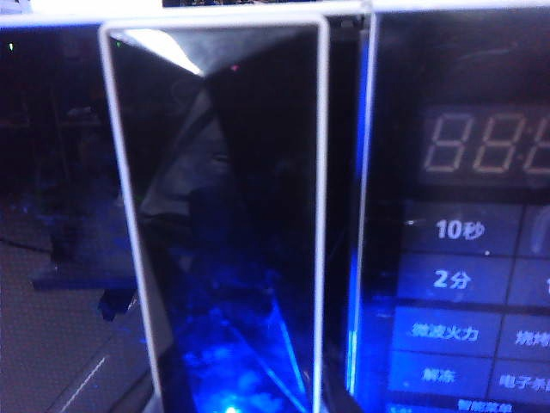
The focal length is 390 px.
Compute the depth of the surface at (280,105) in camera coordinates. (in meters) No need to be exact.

0.07

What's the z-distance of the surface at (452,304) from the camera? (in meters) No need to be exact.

0.11

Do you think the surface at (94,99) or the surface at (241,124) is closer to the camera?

surface at (241,124)

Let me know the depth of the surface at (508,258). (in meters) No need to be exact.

0.10

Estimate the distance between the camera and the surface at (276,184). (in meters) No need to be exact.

0.07

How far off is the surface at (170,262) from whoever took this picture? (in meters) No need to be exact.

0.08

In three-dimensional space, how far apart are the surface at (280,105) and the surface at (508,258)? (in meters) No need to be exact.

0.07

